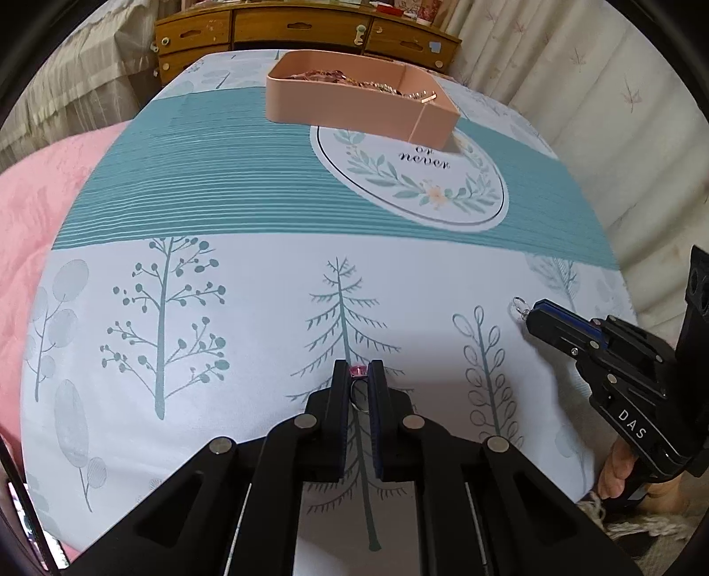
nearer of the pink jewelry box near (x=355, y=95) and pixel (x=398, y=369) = Pixel (x=398, y=369)
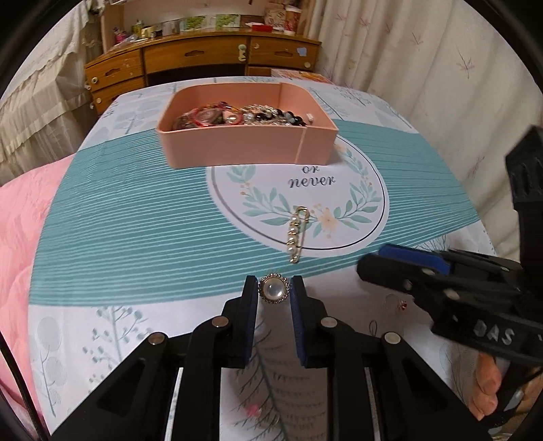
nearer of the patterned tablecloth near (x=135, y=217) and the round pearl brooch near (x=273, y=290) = The round pearl brooch
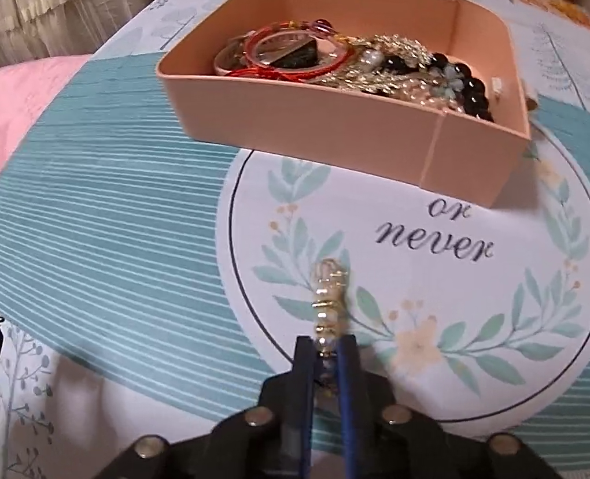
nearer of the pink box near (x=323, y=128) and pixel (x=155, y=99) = The pink box near (x=323, y=128)
